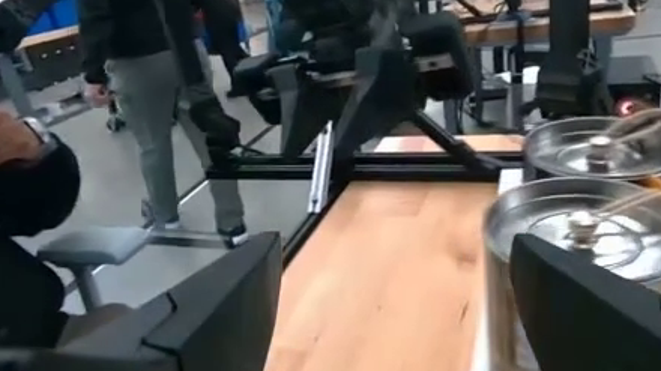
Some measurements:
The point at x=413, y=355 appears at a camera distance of 45.6 cm.
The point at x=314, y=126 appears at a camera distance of 36.2 cm.
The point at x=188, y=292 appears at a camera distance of 7.7 cm.
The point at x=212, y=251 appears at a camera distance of 229.8 cm.
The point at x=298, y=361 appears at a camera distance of 47.7 cm.
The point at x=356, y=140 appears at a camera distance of 30.9 cm.
